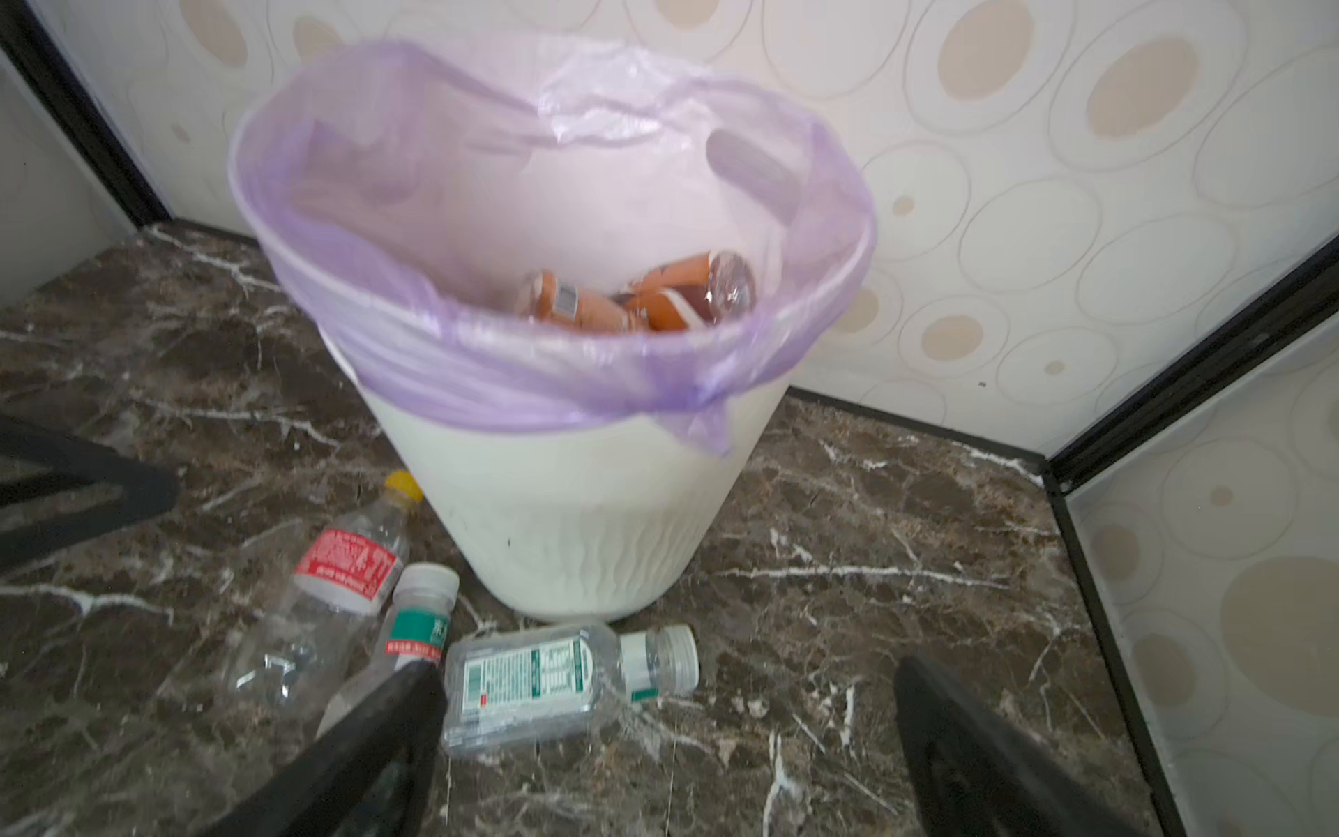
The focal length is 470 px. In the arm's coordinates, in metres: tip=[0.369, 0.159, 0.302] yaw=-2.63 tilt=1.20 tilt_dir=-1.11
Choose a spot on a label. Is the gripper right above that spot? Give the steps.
Label: pixel (346, 559)
Going straight down, the gripper lands at: (612, 808)
Error right in the picture ≈ -0.188 m
Error up in the picture ≈ 0.118 m
Picture right, in the arm's axes = (cos(yaw), sin(yaw)) = (cos(-2.63), sin(-2.63)) = (-0.872, -0.490)
Picture up, in the arm's axes = (-sin(yaw), cos(yaw)) = (0.490, -0.872)
Move = error right · picture right + error up · picture up = -0.188 · (-0.872, -0.490) + 0.118 · (0.490, -0.872) = (0.222, -0.011) m
New position = tip + move = (0.369, 0.159) + (0.222, -0.011) = (0.591, 0.148) m
Distance to move = √(0.222² + (-0.011)²) = 0.222 m
Lined up (within 0.02 m)? 0.222 ≥ 0.02, so no
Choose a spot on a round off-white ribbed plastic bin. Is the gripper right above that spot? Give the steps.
Round off-white ribbed plastic bin: pixel (579, 515)
Going straight down, the gripper lands at: (612, 808)
Error right in the picture ≈ -0.028 m
Error up in the picture ≈ 0.083 m
Picture right, in the arm's axes = (cos(yaw), sin(yaw)) = (cos(-2.63), sin(-2.63)) = (-0.872, -0.490)
Picture up, in the arm's axes = (-sin(yaw), cos(yaw)) = (0.490, -0.872)
Move = error right · picture right + error up · picture up = -0.028 · (-0.872, -0.490) + 0.083 · (0.490, -0.872) = (0.065, -0.059) m
New position = tip + move = (0.369, 0.159) + (0.065, -0.059) = (0.434, 0.100) m
Distance to move = √(0.065² + (-0.059)²) = 0.088 m
Lined up (within 0.02 m)? 0.088 ≥ 0.02, so no
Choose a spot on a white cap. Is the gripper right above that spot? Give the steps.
White cap: pixel (425, 577)
Going straight down, the gripper lands at: (612, 808)
Error right in the picture ≈ -0.140 m
Error up in the picture ≈ 0.115 m
Picture right, in the arm's axes = (cos(yaw), sin(yaw)) = (cos(-2.63), sin(-2.63)) = (-0.872, -0.490)
Picture up, in the arm's axes = (-sin(yaw), cos(yaw)) = (0.490, -0.872)
Move = error right · picture right + error up · picture up = -0.140 · (-0.872, -0.490) + 0.115 · (0.490, -0.872) = (0.178, -0.032) m
New position = tip + move = (0.369, 0.159) + (0.178, -0.032) = (0.547, 0.127) m
Distance to move = √(0.178² + (-0.032)²) = 0.181 m
Lined up (within 0.02 m)? 0.181 ≥ 0.02, so no
